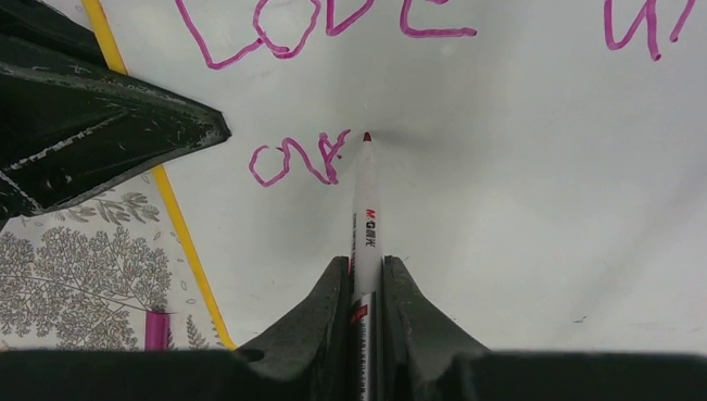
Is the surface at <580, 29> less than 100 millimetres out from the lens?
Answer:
no
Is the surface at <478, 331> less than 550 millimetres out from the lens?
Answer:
yes
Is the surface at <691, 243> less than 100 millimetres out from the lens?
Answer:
no
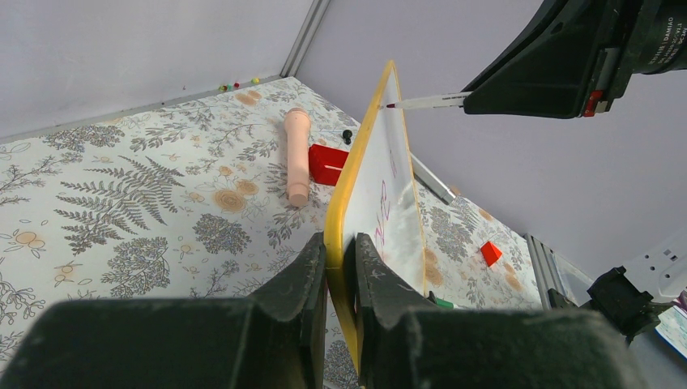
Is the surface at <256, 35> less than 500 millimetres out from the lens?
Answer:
no
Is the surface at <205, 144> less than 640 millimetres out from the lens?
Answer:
yes
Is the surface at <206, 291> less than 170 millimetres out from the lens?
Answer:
no
